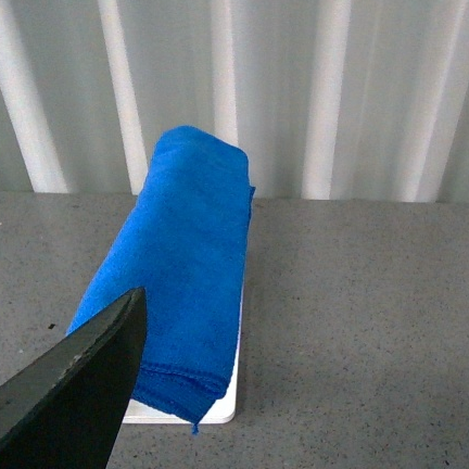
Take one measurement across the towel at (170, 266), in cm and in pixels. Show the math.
Real size ≈ 10.7 cm
Endpoints: (115, 240), (240, 300)
Apparent size = √((240 − 115)² + (300 − 240)²) = 139 px
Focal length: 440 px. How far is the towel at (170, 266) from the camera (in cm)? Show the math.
Depth = focal length × real size / apparent size = 440 × 10.7 / 139 = 33.9 cm
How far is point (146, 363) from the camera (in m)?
0.25
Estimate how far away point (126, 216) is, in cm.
64.2
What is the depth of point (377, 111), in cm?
64.3
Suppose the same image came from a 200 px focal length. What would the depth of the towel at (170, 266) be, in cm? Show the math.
Depth = focal length × real size / apparent size = 200 × 10.7 / 139 = 15.4 cm
